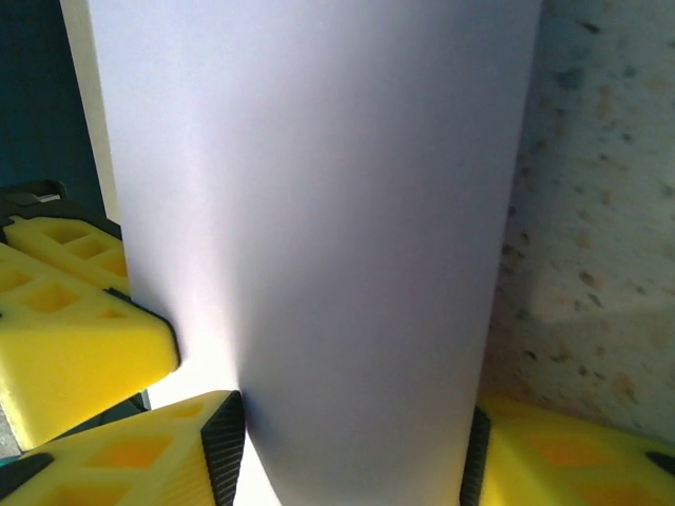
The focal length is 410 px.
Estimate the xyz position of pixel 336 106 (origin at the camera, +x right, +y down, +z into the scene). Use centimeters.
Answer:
(0.0, -2.2, 6.0)

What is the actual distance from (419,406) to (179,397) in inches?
3.01

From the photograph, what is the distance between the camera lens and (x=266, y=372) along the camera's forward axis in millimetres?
85

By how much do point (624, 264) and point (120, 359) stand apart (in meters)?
0.11

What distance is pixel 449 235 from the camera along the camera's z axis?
0.06 metres

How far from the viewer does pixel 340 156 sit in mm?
62

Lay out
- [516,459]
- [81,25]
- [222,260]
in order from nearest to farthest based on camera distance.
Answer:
[516,459] < [222,260] < [81,25]

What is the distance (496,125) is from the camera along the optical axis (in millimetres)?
56

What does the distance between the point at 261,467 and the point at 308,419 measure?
27 mm

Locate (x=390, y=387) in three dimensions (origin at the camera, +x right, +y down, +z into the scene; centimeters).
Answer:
(0.9, 2.3, 7.1)

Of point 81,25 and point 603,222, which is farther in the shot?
point 81,25

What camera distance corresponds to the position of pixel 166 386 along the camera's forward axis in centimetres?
12.1

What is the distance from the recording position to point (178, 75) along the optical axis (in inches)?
3.01

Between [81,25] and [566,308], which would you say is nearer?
[566,308]

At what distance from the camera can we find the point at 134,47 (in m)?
0.08

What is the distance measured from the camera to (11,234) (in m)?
0.12

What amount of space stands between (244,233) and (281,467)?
0.05 meters

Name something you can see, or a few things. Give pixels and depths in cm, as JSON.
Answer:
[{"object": "paper", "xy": [338, 212], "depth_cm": 6.5}]
